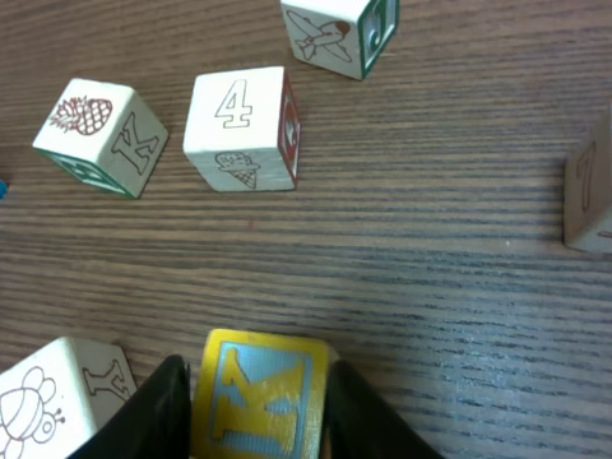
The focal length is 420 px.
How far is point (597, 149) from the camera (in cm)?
10.4
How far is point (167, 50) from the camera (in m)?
0.191
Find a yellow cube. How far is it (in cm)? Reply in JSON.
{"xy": [256, 420], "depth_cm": 9.1}
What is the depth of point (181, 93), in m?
0.178
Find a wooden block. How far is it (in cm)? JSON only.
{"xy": [242, 131], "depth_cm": 12.4}
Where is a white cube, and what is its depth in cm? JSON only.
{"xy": [103, 134], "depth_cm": 13.9}
